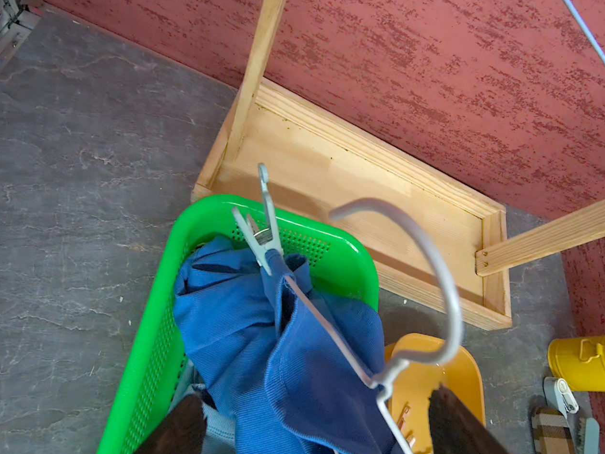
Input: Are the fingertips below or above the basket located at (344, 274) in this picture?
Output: below
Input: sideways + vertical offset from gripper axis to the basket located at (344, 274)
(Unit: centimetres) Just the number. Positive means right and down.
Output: [4, 19]
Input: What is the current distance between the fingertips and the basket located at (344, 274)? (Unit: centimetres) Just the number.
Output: 38
